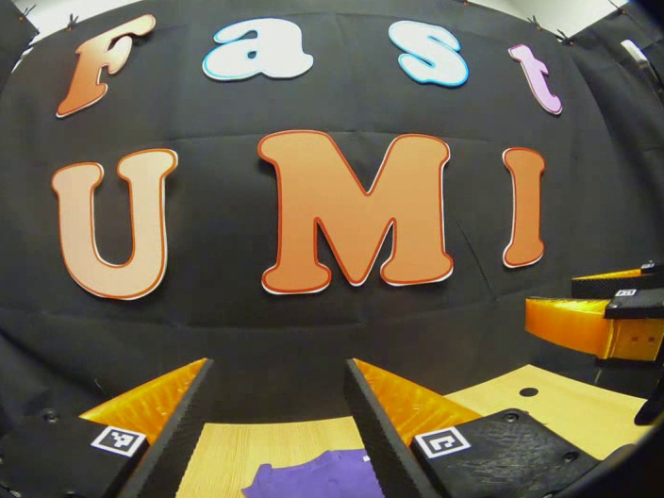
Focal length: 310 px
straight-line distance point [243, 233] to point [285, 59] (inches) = 15
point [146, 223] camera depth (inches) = 18
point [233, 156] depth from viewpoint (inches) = 18
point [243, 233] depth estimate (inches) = 18
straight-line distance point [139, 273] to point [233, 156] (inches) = 11
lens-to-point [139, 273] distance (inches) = 18
